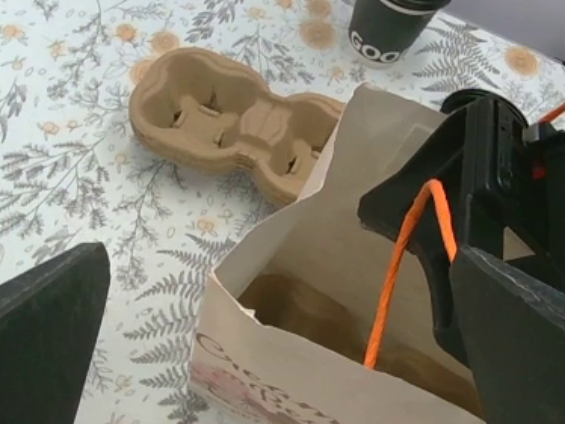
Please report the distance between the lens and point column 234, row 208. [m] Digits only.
0.516

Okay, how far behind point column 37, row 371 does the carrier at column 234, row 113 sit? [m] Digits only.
0.418

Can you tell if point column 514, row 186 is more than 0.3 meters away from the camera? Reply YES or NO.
NO

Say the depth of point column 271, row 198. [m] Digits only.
0.475

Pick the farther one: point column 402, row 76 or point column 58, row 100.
point column 402, row 76

